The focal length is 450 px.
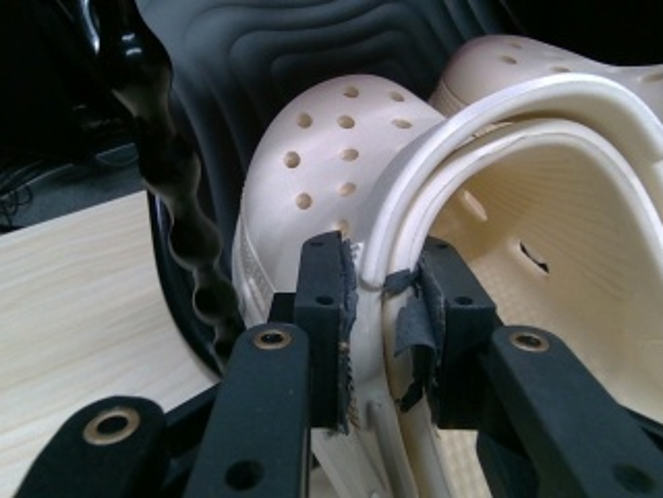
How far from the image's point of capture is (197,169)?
13.0 cm

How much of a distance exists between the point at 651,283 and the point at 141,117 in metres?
0.147

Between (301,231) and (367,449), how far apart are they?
3.15 inches

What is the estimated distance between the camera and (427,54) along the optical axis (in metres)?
0.303

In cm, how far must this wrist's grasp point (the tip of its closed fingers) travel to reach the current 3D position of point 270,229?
5.9

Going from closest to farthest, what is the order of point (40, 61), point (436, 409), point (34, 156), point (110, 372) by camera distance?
point (436, 409) < point (110, 372) < point (40, 61) < point (34, 156)

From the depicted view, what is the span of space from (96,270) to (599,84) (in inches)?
16.07

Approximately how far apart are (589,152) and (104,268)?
396mm

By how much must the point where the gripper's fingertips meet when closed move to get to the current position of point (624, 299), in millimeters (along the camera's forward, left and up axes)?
(33, -86, -9)

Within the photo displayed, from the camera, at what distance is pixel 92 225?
0.452 metres

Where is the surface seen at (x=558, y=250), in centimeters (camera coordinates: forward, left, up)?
(16.9, -8.6, 0.0)

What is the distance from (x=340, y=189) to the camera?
158 millimetres

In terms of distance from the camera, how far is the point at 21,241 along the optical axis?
0.439 m

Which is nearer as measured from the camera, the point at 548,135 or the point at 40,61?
the point at 548,135

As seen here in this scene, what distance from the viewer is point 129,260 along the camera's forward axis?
409 mm

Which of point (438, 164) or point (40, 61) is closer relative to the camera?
point (438, 164)

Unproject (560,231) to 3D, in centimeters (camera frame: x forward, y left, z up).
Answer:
(16.5, -8.5, 0.7)

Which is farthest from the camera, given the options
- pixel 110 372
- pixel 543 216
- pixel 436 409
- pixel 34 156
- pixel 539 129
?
pixel 34 156

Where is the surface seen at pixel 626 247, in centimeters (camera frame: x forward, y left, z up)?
(13.3, -8.9, 0.0)

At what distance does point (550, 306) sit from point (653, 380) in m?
0.044

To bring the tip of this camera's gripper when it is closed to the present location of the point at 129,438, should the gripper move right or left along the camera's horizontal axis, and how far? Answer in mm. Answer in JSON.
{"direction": "left", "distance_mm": 37}

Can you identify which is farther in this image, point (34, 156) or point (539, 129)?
point (34, 156)

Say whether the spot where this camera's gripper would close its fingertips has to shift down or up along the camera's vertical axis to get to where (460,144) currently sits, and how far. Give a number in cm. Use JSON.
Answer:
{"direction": "up", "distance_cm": 3.0}

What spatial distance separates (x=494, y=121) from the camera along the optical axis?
0.095 meters

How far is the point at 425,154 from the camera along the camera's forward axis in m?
0.094

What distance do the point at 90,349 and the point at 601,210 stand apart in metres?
0.344

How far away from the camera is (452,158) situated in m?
0.097
